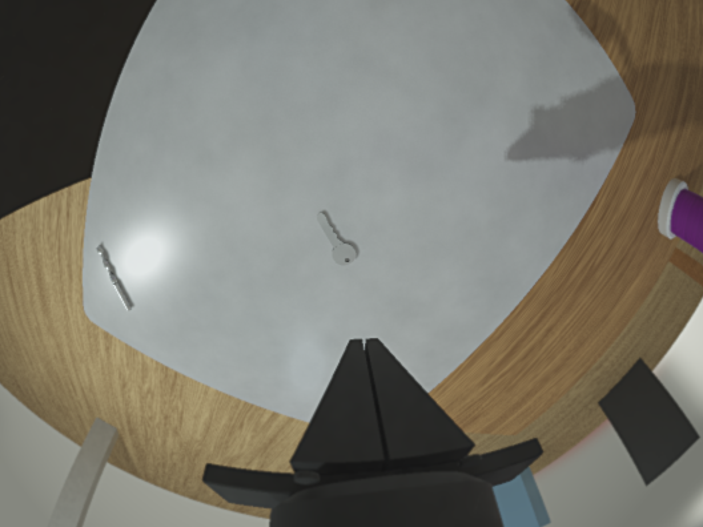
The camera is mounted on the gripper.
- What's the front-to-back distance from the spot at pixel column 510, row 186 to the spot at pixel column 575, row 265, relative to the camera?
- 46 millimeters
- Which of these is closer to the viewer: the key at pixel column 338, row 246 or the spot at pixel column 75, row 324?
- the key at pixel column 338, row 246
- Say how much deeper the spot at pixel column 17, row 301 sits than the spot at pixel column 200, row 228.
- 722 millimeters
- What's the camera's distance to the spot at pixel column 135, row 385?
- 1256 millimeters
